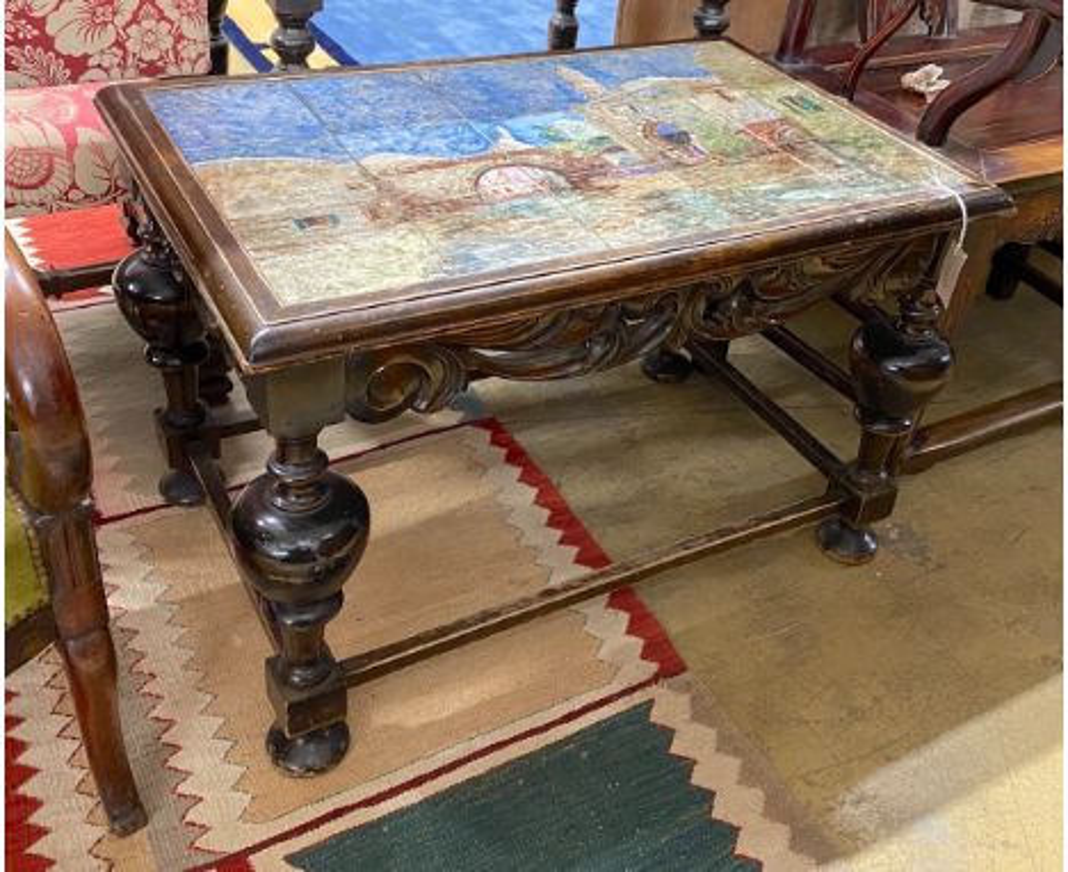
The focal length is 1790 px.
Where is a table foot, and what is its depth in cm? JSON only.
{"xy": [300, 592], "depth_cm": 185.8}
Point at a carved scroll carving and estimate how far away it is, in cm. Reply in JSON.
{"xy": [621, 329], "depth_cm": 189.2}
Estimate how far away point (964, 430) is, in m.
2.47
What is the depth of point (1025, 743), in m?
2.15
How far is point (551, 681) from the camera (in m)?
2.15
